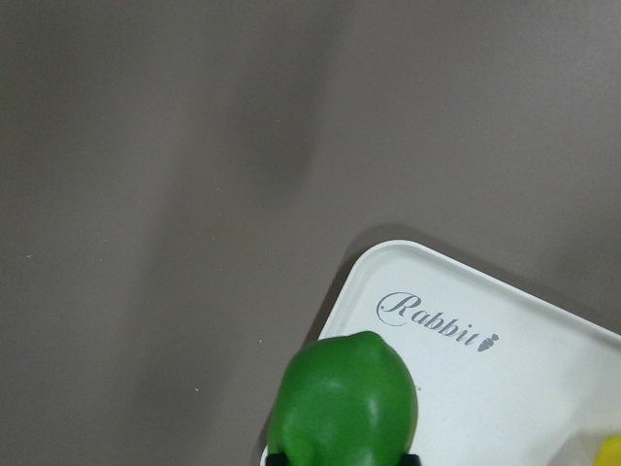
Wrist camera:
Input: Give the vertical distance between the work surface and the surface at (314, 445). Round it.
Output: 18cm
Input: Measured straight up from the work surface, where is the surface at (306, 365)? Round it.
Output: 17cm
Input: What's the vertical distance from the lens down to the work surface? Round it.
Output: 31cm
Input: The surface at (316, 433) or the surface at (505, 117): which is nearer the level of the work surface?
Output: the surface at (505, 117)
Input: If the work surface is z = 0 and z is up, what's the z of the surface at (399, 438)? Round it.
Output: 18cm
